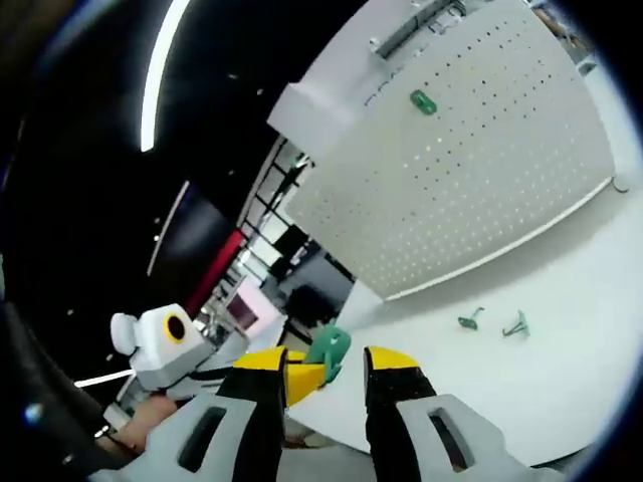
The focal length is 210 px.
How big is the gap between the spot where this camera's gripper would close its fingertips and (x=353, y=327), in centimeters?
51.7

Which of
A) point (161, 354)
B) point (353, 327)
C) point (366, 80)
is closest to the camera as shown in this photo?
point (161, 354)

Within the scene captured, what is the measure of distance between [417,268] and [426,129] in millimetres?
301

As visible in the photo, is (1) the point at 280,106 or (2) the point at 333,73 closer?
(2) the point at 333,73

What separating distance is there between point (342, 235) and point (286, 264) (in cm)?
269.5

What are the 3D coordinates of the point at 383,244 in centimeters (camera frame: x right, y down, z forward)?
(12.6, -1.0, 45.4)

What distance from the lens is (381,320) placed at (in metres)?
0.525

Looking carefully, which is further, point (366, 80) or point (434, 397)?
point (366, 80)

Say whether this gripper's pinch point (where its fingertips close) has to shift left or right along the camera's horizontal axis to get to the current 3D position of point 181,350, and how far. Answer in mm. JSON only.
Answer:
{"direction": "left", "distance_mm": 135}

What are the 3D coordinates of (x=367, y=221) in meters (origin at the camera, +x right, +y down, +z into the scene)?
(0.087, -0.057, 0.435)

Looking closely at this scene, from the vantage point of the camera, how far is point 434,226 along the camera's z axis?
367 millimetres

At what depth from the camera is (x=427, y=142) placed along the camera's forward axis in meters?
0.278

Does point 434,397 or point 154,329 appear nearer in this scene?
point 434,397

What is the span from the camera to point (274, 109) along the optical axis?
8.289 ft

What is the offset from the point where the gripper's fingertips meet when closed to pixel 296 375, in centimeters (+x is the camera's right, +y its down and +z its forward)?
(-3.0, 2.9, -0.4)

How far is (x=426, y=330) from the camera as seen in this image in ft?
1.210

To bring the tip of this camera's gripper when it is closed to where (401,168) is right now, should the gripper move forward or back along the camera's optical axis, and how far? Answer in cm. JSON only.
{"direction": "forward", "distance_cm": 20.1}

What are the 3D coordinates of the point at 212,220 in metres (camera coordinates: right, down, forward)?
(-0.407, -0.103, 0.689)

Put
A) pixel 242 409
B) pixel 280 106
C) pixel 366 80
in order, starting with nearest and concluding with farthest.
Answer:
pixel 242 409
pixel 366 80
pixel 280 106

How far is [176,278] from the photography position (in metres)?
0.774

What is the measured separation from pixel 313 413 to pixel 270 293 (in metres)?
4.287

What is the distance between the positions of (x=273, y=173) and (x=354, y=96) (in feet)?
8.011

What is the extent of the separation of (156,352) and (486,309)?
439mm

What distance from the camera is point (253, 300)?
860 mm

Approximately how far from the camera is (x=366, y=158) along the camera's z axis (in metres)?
0.346

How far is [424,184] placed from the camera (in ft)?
1.070

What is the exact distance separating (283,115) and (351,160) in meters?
2.847
